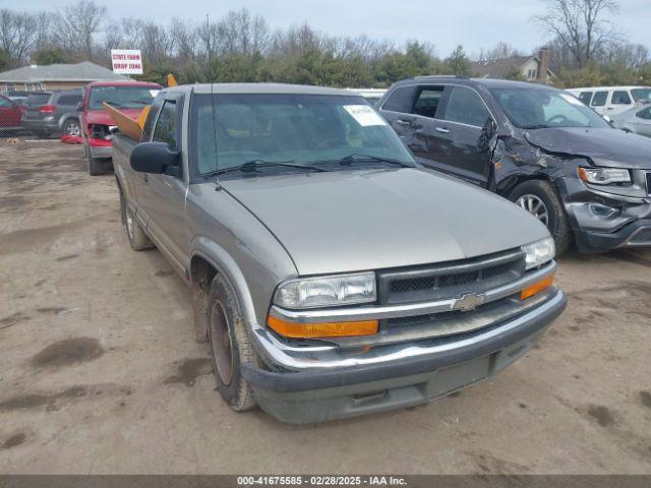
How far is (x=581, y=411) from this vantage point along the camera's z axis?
299cm

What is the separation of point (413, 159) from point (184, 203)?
5.58ft

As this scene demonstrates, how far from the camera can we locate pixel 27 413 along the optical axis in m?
2.94

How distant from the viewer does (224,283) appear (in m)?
2.76

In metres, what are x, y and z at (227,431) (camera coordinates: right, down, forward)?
(-0.53, 1.01, 2.77)

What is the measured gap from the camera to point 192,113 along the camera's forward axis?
11.3 ft

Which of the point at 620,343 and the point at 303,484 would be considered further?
the point at 620,343

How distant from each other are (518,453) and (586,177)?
3.36m

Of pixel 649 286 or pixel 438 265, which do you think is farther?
pixel 649 286

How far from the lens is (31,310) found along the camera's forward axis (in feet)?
14.2

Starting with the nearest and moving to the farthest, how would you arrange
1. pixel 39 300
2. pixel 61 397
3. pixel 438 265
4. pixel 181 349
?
1. pixel 438 265
2. pixel 61 397
3. pixel 181 349
4. pixel 39 300

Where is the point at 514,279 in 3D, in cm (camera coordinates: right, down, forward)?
(99, 18, 269)

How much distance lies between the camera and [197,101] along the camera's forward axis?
3.52 metres

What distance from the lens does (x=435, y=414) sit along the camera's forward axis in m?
2.93

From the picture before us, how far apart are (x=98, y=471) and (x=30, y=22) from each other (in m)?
93.7

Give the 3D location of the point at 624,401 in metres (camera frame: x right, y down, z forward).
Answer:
(1.79, 0.94, 3.09)

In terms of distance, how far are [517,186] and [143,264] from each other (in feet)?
13.5

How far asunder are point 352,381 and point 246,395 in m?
0.76

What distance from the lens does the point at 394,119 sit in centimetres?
748

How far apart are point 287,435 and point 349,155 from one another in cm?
187

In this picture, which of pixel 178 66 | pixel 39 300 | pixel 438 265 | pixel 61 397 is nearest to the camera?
pixel 438 265

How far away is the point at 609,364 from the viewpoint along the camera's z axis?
3504 millimetres

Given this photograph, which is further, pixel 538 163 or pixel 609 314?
pixel 538 163
